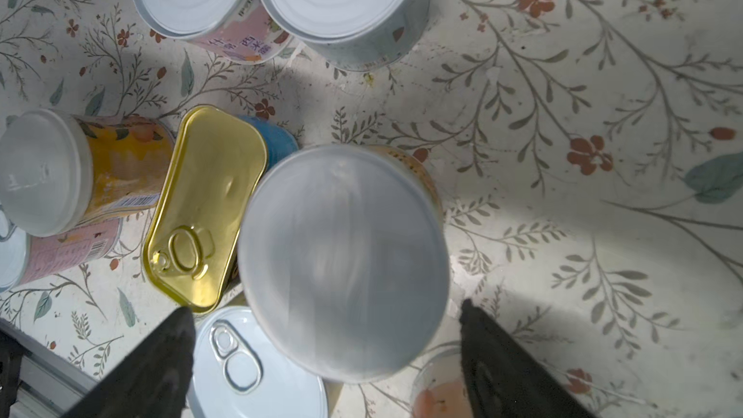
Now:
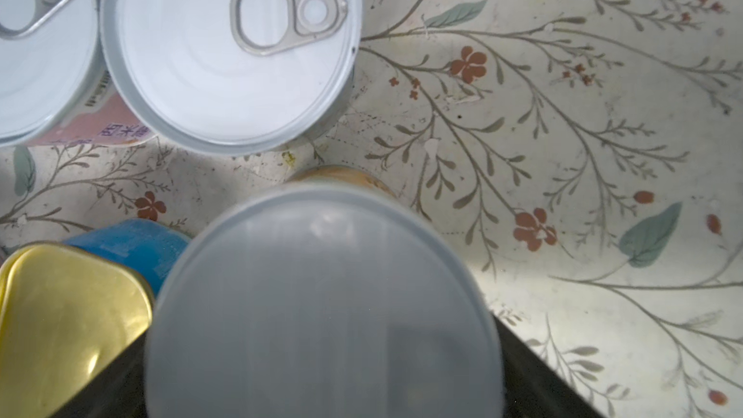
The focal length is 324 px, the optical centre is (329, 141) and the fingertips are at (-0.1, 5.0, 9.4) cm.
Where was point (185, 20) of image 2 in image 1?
out of view
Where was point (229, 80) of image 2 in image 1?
out of view
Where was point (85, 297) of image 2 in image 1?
[228, 144]
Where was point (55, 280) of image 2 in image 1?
[212, 130]
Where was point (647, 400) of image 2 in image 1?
[700, 334]
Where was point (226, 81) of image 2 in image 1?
out of view
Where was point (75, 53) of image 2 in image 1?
out of view
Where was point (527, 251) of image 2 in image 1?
[580, 174]
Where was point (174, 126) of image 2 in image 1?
[291, 24]
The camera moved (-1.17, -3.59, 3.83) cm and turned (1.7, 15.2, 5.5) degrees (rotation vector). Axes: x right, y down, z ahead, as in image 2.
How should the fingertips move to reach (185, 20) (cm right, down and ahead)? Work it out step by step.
In image 1: out of view, so can't triangulate
Depth ≈ 9.4 cm
Right of the camera ≈ -4.2 cm
Down from the camera ≈ -3.3 cm
From the fingertips = (right, down, depth) - fingertips = (-4.2, -3.3, 9.4) - (-0.1, 5.0, 9.4) = (-4.1, -8.3, 0.0) cm
Between the fingers? no
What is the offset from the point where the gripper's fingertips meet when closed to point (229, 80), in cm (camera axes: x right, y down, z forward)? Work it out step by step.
In image 1: out of view, so can't triangulate
Depth ≈ 9.4 cm
Right of the camera ≈ -2.9 cm
Down from the camera ≈ -1.6 cm
From the fingertips = (right, down, depth) - fingertips = (-2.9, -1.6, 9.4) - (-0.1, 5.0, 9.4) = (-2.8, -6.6, 0.0) cm
Between the fingers? no
